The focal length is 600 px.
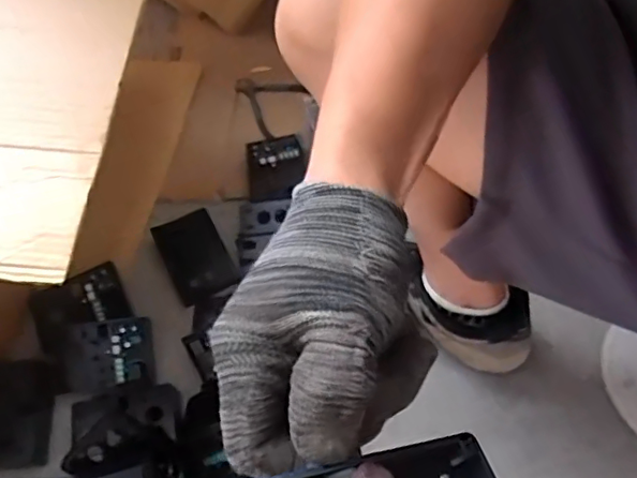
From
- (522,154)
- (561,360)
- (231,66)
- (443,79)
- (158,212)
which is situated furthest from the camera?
(231,66)

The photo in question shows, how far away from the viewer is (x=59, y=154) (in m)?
0.533

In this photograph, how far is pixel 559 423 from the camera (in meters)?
0.716

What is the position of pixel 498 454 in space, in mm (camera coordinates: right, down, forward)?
(203, 245, 707)

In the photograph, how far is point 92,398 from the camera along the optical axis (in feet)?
2.389

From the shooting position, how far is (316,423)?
0.717ft

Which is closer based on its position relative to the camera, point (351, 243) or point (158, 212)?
point (351, 243)

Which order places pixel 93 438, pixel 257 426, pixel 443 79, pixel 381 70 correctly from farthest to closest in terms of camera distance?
pixel 93 438 > pixel 443 79 > pixel 381 70 > pixel 257 426

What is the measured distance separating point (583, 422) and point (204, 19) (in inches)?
32.96

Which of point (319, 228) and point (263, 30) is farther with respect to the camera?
point (263, 30)

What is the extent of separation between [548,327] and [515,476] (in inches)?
6.97

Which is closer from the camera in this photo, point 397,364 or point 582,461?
point 397,364

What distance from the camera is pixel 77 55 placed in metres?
0.652

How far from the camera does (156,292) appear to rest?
79.7cm

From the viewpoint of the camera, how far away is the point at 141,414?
0.714 metres

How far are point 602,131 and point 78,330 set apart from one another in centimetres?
63.2

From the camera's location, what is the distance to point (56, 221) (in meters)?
0.504

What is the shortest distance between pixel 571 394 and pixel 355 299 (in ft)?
1.913

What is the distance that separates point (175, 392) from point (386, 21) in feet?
1.845

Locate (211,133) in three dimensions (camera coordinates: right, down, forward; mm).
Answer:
(-170, -168, 948)

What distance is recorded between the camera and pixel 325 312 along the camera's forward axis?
0.772 ft

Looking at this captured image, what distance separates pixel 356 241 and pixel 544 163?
24.1cm

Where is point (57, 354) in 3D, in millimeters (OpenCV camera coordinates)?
(-334, 147, 757)
